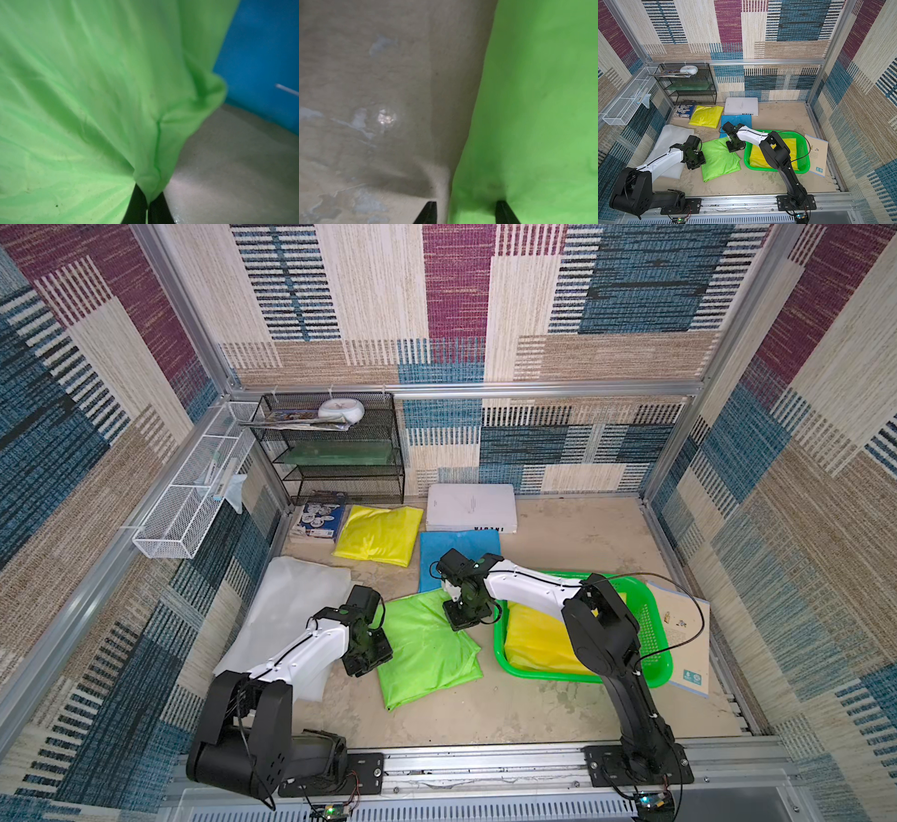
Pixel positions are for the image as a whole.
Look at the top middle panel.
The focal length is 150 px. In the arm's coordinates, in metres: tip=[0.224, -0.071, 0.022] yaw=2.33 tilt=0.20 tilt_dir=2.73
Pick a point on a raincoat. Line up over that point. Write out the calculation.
Raincoat: at (588, 107)
Going straight down, the gripper lands at: (470, 207)
Error right in the picture: about 0.059 m
Error up in the picture: about 0.060 m
Picture right, in the arm's axes = (cos(yaw), sin(yaw)) = (cos(2.33), sin(2.33)) = (-0.688, 0.725)
Picture up, in the arm's axes = (-sin(yaw), cos(yaw)) = (-0.725, -0.688)
Move = error right * picture right + error up * picture up = 0.059 * (-0.688, 0.725) + 0.060 * (-0.725, -0.688) = (-0.084, 0.001) m
Target = tip + move = (0.224, -0.071) + (-0.084, 0.001) = (0.140, -0.070) m
Length of the move = sqrt((-0.084)^2 + 0.001^2) = 0.084 m
Already lined up (within 0.02 m)? 0.084 >= 0.02, so no
